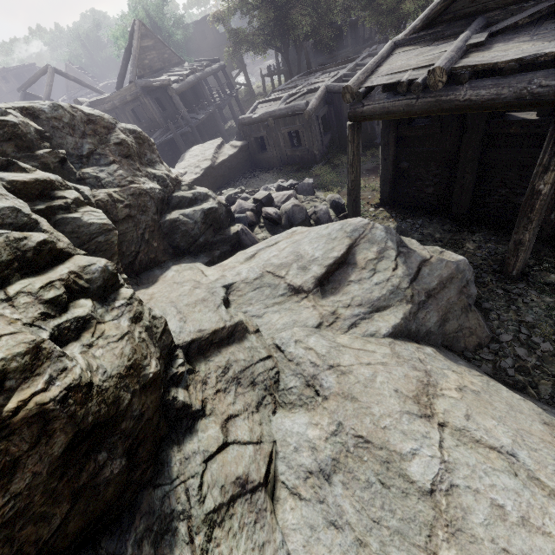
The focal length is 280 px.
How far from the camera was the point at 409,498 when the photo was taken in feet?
10.8

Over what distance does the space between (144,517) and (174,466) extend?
514mm

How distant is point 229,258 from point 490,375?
7067 millimetres

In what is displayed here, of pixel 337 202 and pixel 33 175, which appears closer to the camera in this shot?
pixel 33 175

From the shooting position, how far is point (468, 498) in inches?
125

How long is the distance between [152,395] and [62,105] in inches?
288

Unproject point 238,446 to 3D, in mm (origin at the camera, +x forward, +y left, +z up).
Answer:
(3842, 534, -2335)

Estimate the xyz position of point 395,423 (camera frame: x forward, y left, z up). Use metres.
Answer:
(3.83, -1.62, -2.02)

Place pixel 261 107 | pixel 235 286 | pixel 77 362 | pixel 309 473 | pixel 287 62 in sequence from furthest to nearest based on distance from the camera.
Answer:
pixel 287 62 → pixel 261 107 → pixel 235 286 → pixel 309 473 → pixel 77 362

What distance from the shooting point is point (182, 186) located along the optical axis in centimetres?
930

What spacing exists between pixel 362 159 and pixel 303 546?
49.3 feet

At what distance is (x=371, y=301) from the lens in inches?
239

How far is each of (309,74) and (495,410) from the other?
24.1 m

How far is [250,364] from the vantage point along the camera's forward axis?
195 inches

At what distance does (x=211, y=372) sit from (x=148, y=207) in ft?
16.1

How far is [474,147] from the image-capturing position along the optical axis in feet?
25.0

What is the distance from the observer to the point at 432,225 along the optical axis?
927cm

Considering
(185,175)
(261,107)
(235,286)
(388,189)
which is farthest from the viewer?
(261,107)

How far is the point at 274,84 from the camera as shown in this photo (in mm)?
37562

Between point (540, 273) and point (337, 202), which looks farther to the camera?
point (337, 202)

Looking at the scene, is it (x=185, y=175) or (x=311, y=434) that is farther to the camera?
(x=185, y=175)

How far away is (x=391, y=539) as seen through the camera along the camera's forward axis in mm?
3102

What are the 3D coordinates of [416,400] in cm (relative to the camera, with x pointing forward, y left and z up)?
(419, -210, -185)
